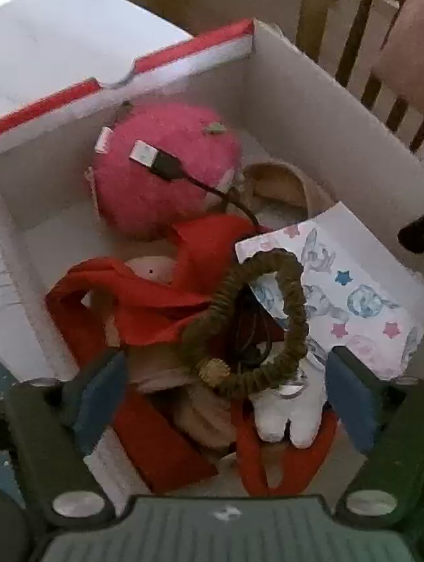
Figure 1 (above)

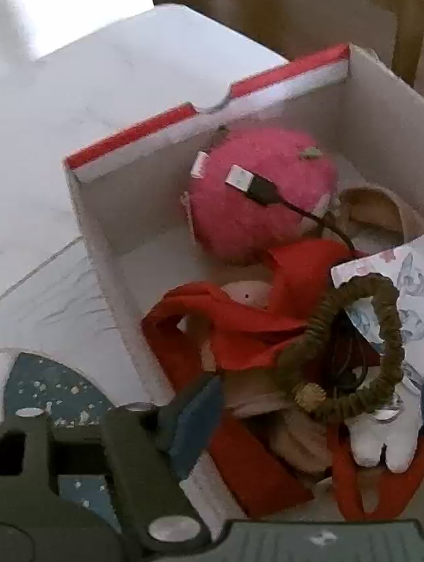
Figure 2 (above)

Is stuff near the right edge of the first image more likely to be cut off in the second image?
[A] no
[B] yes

B

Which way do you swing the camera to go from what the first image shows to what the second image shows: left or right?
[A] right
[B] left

B

